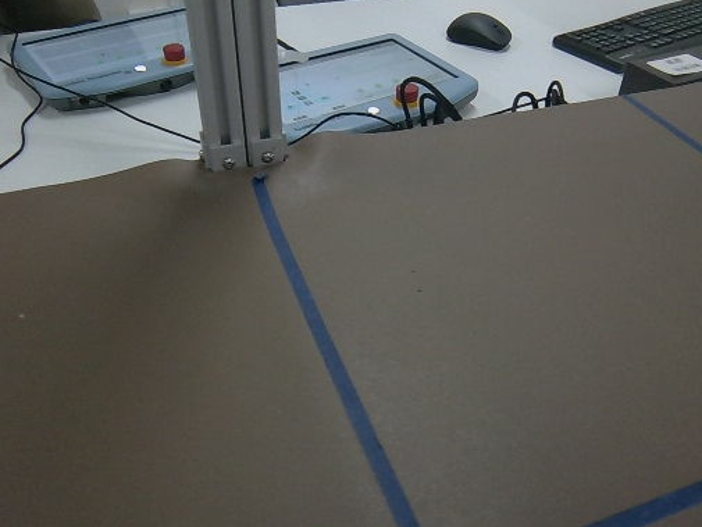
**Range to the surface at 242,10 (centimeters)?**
I'd estimate 45 cm.

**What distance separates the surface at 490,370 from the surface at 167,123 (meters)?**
The distance is about 0.54 m.

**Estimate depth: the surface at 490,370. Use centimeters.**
Close to 35 cm.

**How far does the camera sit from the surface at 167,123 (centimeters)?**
Maybe 75 cm.

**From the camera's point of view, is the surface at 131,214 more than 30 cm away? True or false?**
True

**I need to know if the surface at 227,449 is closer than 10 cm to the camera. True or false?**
False

